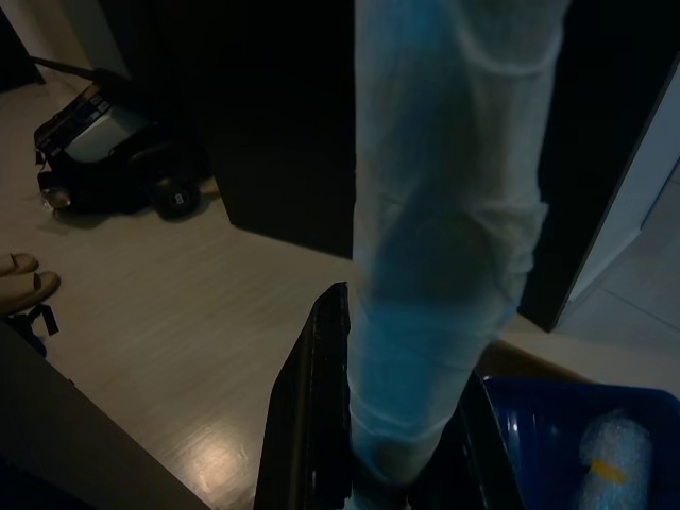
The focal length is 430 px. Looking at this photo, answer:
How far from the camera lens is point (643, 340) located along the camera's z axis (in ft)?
3.05

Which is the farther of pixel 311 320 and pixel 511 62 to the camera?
pixel 311 320

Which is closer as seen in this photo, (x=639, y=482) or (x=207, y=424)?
(x=639, y=482)

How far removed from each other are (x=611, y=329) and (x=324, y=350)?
108.3cm

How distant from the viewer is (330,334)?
0.253 feet

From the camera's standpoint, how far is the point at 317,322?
0.08 m

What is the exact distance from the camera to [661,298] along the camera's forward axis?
1.00 meters

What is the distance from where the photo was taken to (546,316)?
3.125 feet

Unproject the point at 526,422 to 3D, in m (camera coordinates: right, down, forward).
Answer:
(0.274, 0.253, 0.635)

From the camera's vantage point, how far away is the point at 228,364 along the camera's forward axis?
99.7 centimetres

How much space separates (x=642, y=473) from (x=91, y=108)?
5.206 feet

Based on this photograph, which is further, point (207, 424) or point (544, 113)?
point (207, 424)

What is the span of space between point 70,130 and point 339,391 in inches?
63.16

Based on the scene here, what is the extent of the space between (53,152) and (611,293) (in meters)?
1.66

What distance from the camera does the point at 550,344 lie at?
95.1 centimetres

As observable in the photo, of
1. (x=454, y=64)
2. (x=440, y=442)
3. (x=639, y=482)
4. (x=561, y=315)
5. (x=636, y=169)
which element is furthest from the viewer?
(x=561, y=315)

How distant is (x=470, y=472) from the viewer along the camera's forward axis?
0.204ft

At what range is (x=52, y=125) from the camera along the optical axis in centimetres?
140.1

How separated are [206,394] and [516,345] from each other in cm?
70.0

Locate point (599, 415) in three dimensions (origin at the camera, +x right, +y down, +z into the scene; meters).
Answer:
(0.359, 0.229, 0.594)

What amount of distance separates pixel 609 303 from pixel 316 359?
1.13 meters

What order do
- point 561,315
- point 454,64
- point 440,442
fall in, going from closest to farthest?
point 454,64 < point 440,442 < point 561,315

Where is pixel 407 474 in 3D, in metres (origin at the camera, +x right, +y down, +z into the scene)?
(0.010, 0.034, 0.065)
